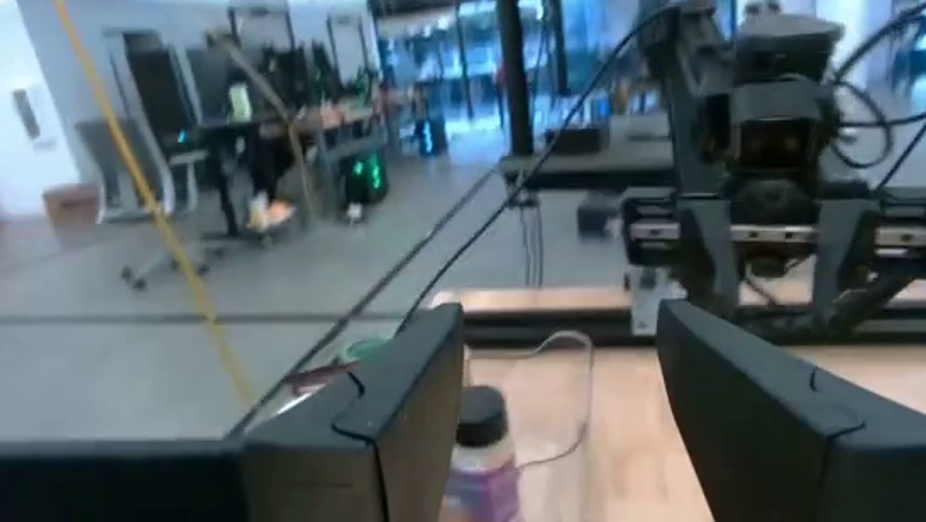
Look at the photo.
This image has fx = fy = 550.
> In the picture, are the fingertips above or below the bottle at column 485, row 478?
above
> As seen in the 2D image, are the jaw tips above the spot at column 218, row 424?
yes
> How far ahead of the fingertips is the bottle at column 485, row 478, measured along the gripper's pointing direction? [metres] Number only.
0.202
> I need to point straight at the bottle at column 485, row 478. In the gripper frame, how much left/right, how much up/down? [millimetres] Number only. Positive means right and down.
-25, 243
